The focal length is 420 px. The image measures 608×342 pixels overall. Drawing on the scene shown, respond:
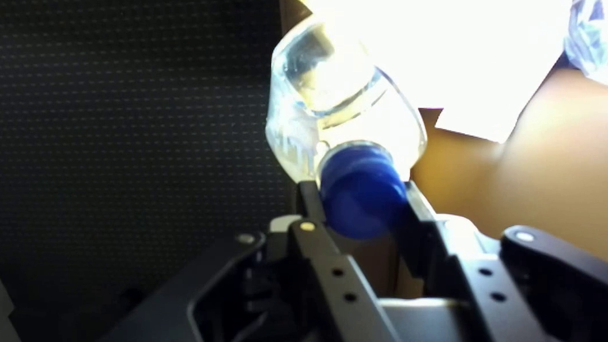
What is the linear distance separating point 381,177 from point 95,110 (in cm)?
99.8

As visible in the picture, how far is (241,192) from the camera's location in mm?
1074

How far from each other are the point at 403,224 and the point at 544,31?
0.366 meters

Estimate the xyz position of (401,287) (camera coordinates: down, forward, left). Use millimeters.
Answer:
(108, 396, -90)

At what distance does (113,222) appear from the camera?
1.113 m

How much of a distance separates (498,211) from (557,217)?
1.63 inches

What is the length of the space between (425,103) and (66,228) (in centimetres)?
106.9

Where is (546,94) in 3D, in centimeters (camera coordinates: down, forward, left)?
(-7.6, 43.5, -24.0)

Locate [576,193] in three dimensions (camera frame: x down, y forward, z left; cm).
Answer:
(1.8, 35.2, -21.8)

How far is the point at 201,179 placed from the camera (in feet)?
3.473

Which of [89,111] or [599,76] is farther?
[89,111]

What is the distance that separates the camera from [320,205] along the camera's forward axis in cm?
14.7

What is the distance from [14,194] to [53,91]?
0.331 meters

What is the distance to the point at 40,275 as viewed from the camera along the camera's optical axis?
119.7cm

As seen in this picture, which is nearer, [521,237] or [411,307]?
[411,307]

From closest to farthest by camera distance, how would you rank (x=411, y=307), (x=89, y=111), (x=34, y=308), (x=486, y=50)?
(x=411, y=307) → (x=486, y=50) → (x=89, y=111) → (x=34, y=308)

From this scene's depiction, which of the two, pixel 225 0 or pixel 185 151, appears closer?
pixel 225 0

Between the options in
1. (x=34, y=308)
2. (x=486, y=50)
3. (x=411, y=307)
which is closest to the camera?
(x=411, y=307)

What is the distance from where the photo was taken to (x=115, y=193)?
42.45 inches

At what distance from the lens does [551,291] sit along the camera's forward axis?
0.392ft

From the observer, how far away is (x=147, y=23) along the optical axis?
35.44 inches

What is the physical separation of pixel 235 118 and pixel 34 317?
0.836 m

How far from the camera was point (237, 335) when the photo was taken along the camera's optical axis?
114 mm
